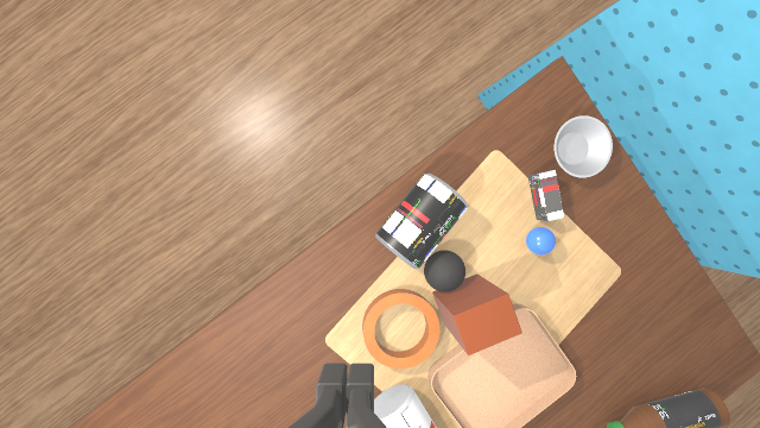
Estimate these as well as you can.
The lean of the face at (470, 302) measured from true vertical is 1 degree.
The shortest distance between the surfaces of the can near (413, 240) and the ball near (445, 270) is 0.005 m.
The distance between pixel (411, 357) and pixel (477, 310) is 0.145 m.
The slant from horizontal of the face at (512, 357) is 0 degrees.
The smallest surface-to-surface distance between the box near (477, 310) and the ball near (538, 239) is 0.079 m.
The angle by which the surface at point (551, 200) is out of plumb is 89 degrees.
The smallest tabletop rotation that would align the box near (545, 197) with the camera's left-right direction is 77 degrees.
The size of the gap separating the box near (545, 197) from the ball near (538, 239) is 0.009 m.
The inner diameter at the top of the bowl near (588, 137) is 0.079 m.
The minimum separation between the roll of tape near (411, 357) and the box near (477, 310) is 0.008 m.
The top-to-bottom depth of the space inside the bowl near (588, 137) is 0.026 m.
